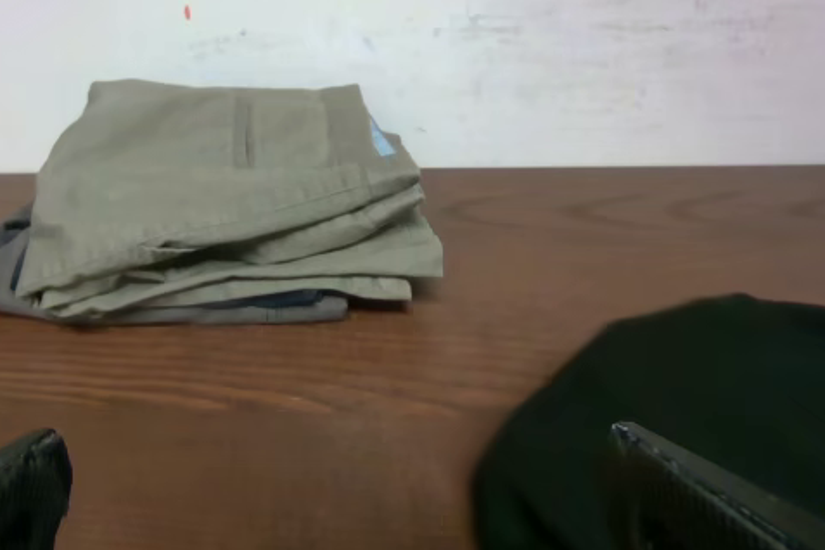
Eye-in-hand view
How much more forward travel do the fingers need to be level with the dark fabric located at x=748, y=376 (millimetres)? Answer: Approx. 161 millimeters.
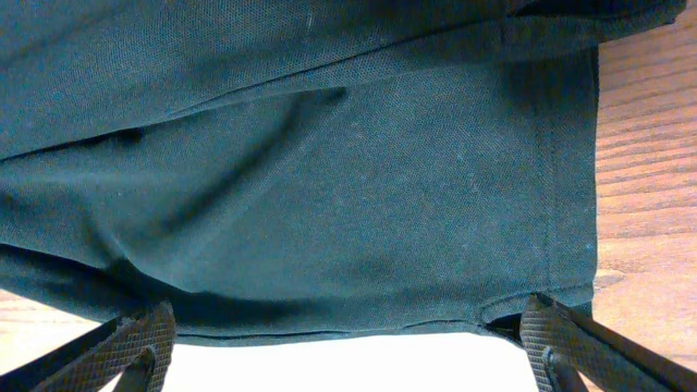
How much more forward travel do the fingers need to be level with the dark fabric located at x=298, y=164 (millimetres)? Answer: Approx. 74 millimeters.
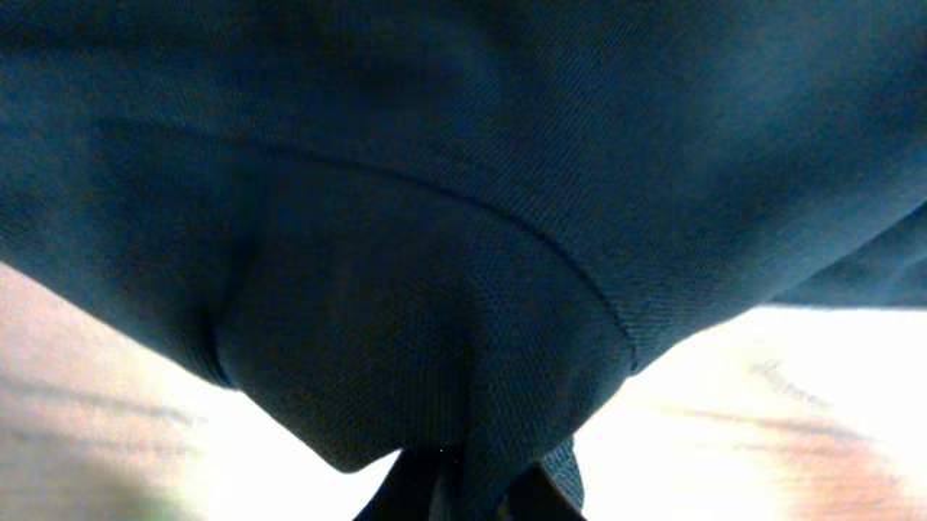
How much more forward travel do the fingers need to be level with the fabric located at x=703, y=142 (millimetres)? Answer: Approx. 68 millimeters.
